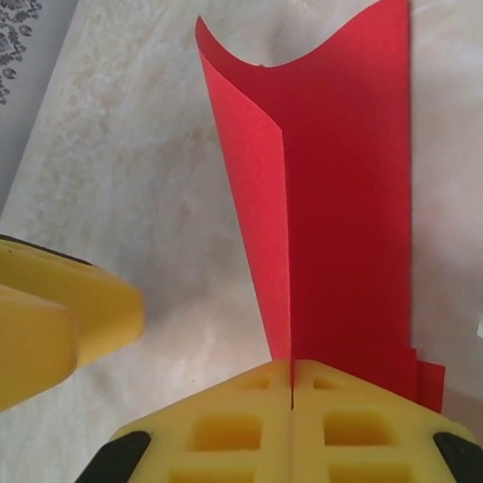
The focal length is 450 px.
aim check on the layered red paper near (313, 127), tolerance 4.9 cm Yep
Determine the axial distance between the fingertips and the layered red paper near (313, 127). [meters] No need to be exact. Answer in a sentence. In the pointing direction, the distance still to close between the jaws and the layered red paper near (313, 127) is 0.06 m.
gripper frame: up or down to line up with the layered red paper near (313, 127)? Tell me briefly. It's up in the gripper's frame.
